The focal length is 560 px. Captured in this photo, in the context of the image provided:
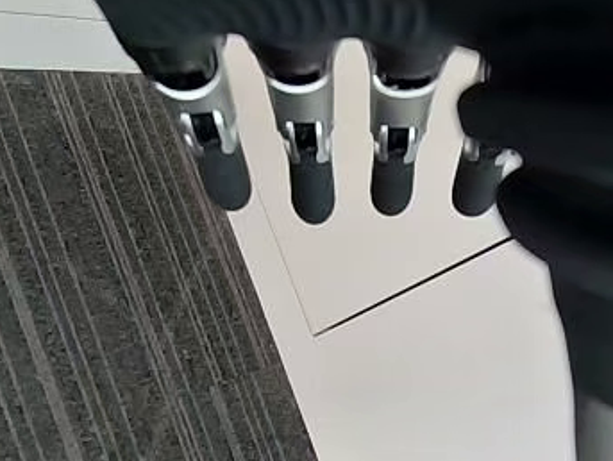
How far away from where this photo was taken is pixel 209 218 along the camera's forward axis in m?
0.764

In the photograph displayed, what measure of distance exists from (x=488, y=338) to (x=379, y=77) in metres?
0.362

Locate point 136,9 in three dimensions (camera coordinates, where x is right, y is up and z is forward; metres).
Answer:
(-0.020, 0.026, 0.077)

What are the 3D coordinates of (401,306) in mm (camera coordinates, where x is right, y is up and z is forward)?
(92, -73, 529)

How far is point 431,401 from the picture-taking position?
1.680 ft

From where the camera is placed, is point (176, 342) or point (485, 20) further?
point (176, 342)

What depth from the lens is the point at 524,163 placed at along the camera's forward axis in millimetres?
62

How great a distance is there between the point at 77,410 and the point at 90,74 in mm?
412

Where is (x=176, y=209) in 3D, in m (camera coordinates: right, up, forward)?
(-0.162, 0.022, 0.747)

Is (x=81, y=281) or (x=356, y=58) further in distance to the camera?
(x=81, y=281)

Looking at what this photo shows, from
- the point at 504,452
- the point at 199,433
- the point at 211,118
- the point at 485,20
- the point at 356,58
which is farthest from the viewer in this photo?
the point at 199,433

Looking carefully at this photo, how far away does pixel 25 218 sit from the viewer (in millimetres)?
660

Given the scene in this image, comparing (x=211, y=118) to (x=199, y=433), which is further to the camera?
(x=199, y=433)

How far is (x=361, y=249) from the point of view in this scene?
56.7 centimetres

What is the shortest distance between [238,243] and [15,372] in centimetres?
29.7

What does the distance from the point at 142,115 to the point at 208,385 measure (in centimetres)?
35.6

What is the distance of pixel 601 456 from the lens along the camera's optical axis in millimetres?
56

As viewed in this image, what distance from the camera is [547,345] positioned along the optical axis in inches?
15.61

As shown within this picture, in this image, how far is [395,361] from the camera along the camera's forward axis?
547 mm

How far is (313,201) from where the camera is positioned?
0.573 feet

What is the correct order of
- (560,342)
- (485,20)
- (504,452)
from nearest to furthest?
(485,20) < (560,342) < (504,452)

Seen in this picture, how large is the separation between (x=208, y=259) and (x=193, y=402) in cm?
18.4

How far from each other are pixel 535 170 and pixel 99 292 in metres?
0.659
